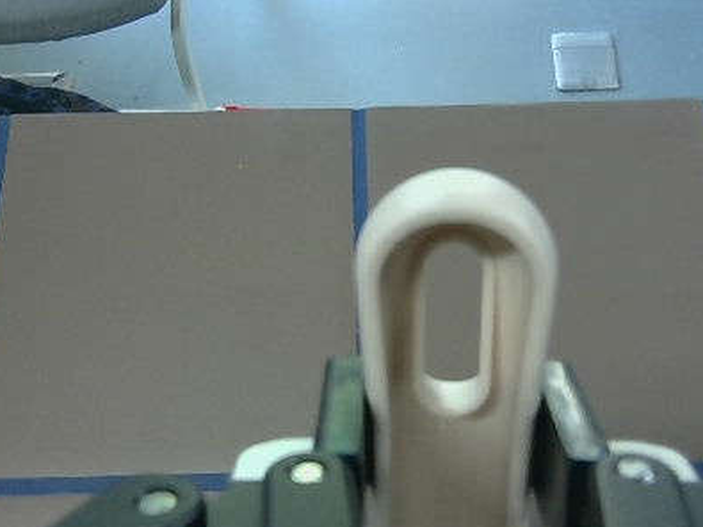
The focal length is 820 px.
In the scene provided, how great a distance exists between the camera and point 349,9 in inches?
57.05

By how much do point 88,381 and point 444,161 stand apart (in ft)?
0.844

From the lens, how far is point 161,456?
0.477m

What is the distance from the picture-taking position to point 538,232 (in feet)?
0.405

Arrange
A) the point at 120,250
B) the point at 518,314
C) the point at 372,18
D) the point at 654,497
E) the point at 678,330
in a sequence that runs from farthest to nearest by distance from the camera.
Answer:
the point at 372,18 → the point at 120,250 → the point at 678,330 → the point at 518,314 → the point at 654,497

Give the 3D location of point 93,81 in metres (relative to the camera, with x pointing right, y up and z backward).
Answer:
(-0.433, 0.307, -1.388)

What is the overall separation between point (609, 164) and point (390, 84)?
2.936ft

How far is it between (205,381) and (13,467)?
0.115 m

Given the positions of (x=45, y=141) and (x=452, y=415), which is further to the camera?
(x=45, y=141)

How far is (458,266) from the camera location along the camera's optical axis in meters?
0.495

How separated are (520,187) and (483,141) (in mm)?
41

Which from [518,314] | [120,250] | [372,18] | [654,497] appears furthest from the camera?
[372,18]

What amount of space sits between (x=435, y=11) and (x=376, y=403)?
1.390m

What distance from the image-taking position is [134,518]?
0.099 meters

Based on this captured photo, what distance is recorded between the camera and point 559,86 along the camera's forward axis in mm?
1367

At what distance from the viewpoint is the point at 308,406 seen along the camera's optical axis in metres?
0.483

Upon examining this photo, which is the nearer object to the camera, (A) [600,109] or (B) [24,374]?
(B) [24,374]

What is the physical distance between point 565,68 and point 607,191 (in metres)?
0.927

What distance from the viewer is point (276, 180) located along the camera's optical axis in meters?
0.533

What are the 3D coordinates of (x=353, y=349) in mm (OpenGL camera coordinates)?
(1, -51, -493)

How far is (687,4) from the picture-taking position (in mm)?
1421

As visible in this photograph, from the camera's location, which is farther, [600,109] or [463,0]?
[463,0]

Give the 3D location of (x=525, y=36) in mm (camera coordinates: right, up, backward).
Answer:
(304, 396, -1408)
